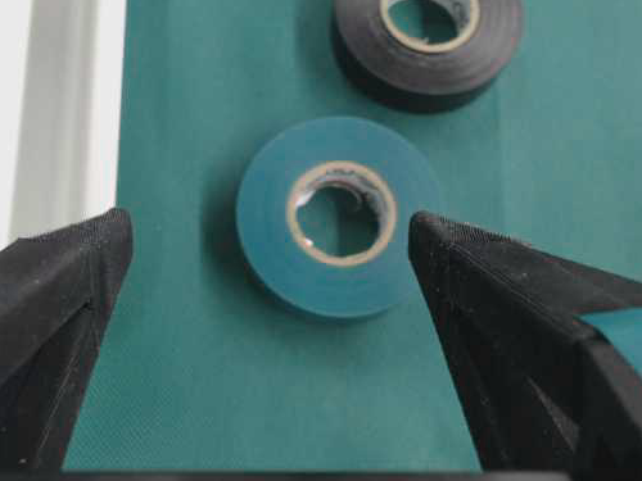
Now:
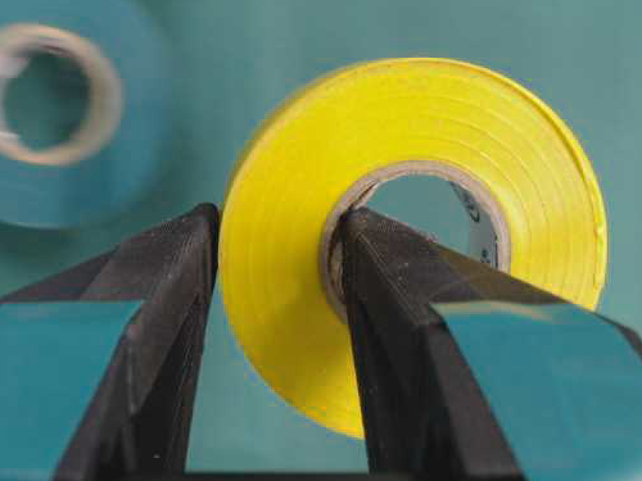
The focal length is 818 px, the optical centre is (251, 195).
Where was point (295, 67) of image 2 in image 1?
[533, 206]
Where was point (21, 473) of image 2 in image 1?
moved
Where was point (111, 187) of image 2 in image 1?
[390, 287]
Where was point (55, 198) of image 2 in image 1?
[346, 292]
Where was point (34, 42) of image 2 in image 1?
[331, 172]
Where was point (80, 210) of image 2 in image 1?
[365, 304]
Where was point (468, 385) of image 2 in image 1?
on the gripper
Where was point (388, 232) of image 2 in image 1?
on the gripper
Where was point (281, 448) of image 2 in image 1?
out of view
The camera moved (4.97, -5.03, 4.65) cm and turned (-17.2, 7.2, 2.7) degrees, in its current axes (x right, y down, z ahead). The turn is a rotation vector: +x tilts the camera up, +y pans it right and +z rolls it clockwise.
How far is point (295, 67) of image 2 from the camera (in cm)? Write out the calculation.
Match in image 1: (533, 206)
Lens distortion: small
With the camera's turn undone = (533, 206) rotated by (17.2, -7.2, -2.7) degrees = (426, -54)
Parallax in x = 426 - 295 = 131 px
Pixels from centre = 426 - 251 = 175 px
Depth = (focal length · move right - pixels from centre · move ahead) / parallax = (818 · 4.97 - 175 · 4.65) / 131 = (4065.46 - 813.75) / 131 = 3251.71 / 131 = 24.8 cm
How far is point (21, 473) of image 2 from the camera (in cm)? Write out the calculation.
Match in image 1: it moved, so can't triangulate
Depth ≈ 8.5 cm
